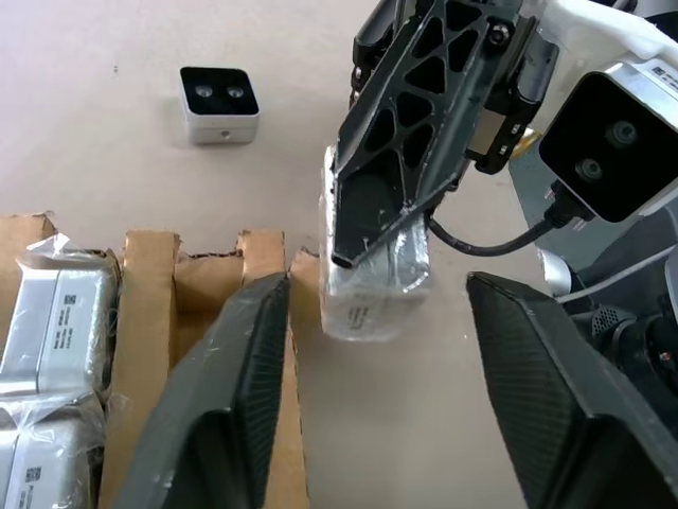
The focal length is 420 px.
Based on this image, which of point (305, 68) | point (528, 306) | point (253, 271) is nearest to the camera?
point (528, 306)

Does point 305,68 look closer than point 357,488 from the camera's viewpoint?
No

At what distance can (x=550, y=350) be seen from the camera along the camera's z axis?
6.8cm

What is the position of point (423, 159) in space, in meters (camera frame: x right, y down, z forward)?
(0.017, -0.020, 0.084)

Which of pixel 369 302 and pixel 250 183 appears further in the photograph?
pixel 250 183

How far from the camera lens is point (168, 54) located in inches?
10.27

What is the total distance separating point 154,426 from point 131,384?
0.262 feet

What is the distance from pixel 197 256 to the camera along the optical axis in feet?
0.504

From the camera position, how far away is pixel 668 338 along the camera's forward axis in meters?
0.343

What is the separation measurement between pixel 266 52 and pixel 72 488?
0.278 m

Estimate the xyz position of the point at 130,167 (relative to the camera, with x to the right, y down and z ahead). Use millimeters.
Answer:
(-106, -47, 211)

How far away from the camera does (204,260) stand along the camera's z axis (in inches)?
6.05

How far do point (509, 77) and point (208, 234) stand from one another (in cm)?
14.7

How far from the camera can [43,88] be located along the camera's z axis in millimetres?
218

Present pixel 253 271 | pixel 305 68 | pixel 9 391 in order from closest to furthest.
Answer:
pixel 9 391 → pixel 253 271 → pixel 305 68

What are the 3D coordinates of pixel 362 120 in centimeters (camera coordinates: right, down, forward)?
(0.5, -3.0, 9.1)

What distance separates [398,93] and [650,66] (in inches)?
3.32

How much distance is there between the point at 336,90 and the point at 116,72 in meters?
0.140

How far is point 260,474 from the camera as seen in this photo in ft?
0.238

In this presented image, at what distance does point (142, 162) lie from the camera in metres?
0.215

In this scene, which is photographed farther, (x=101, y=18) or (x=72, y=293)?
(x=101, y=18)

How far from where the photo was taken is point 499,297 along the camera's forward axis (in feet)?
0.296

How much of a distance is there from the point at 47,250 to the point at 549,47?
6.72 inches
